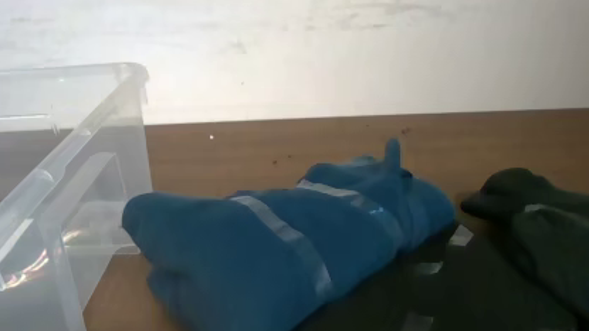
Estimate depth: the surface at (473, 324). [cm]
I'd say 23.4 cm.

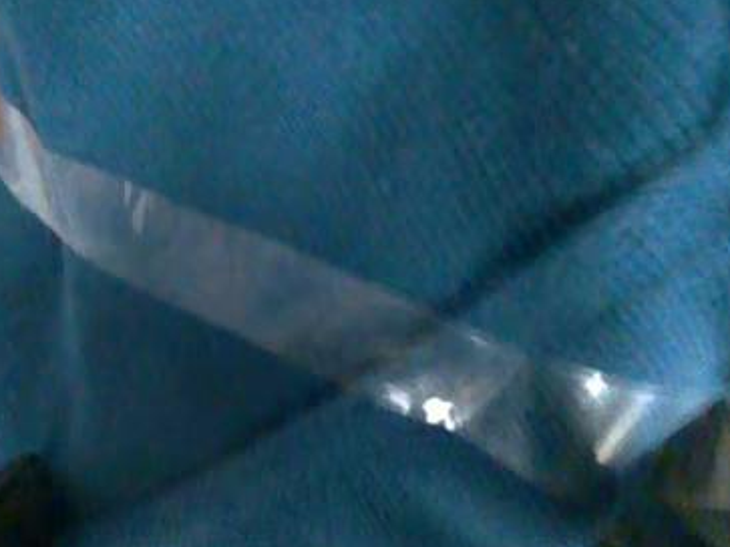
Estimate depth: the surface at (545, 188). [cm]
I'd say 6.6 cm.

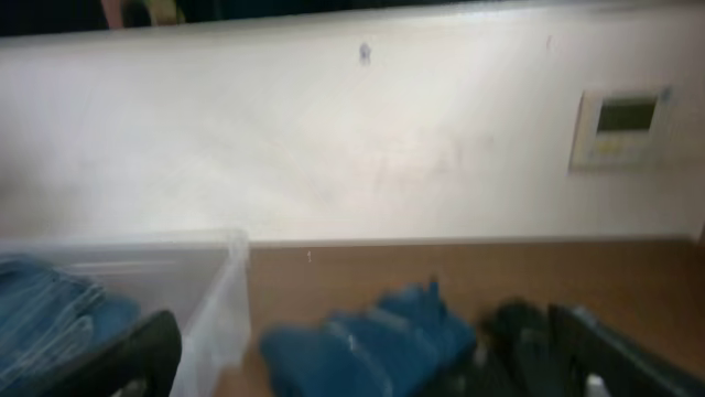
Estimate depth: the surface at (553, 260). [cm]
I'd say 58.7 cm.

